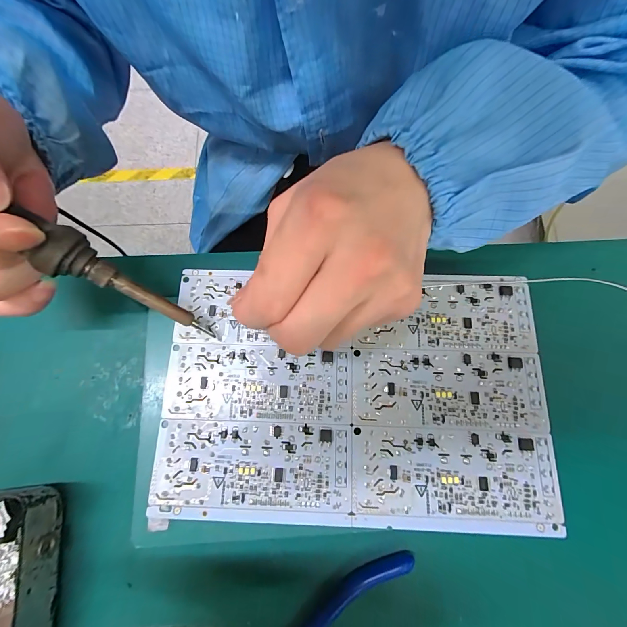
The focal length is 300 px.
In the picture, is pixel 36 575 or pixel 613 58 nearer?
pixel 36 575

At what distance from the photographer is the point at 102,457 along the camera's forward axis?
182 millimetres

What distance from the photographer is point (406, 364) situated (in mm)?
169

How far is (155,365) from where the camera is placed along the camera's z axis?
192 millimetres

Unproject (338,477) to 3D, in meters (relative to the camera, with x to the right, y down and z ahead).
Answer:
(0.013, 0.086, 0.155)

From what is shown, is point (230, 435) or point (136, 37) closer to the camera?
point (230, 435)

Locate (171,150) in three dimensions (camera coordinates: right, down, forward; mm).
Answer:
(-513, -591, 1079)

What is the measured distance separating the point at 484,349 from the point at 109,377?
23.3 centimetres

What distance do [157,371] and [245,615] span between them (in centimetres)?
14.4

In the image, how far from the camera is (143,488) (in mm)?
174

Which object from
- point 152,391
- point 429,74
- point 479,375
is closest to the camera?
point 429,74

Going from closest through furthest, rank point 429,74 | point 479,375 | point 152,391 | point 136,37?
point 429,74
point 479,375
point 152,391
point 136,37

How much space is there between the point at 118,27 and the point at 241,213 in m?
0.188

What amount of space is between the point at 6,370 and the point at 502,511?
307 mm

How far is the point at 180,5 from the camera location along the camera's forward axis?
0.189 metres

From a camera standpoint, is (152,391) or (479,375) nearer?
(479,375)

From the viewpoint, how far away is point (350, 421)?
6.40 inches

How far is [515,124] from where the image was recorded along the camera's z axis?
0.148 m

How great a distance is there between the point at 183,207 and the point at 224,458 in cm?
110.1

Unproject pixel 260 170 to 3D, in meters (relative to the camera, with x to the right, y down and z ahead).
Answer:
(-0.063, -0.172, 0.358)

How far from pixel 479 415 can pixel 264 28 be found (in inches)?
10.84

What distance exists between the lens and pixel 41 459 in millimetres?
181

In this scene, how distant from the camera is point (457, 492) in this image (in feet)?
0.499
